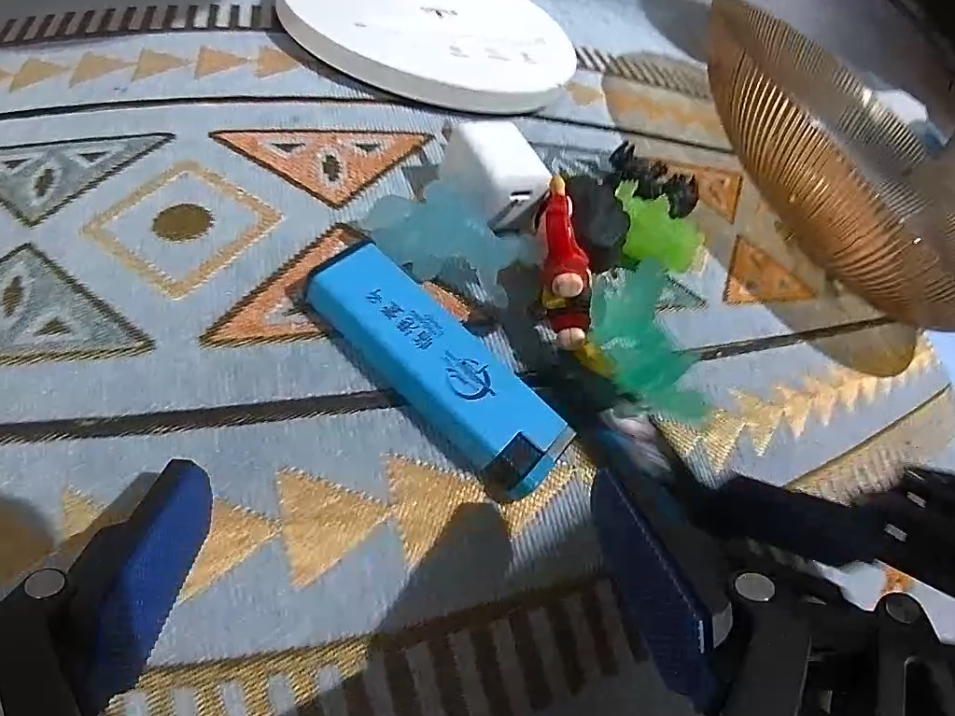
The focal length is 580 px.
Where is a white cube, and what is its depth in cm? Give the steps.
Position in the image: (493, 168)
Edge pixels: (453, 126), (533, 208)
Apparent span = sqrt((533 - 453)^2 + (208 - 126)^2) = 115 px
Physical span ≈ 3.8 cm
Distance = focal length * physical span / apparent span = 580 * 3.8 / 115 = 19.2 cm
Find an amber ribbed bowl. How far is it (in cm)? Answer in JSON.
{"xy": [840, 168], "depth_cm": 18.2}
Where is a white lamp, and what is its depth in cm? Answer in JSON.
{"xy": [389, 12], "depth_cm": 24.4}
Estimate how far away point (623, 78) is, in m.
0.312
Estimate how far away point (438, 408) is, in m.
0.142
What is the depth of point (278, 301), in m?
0.158
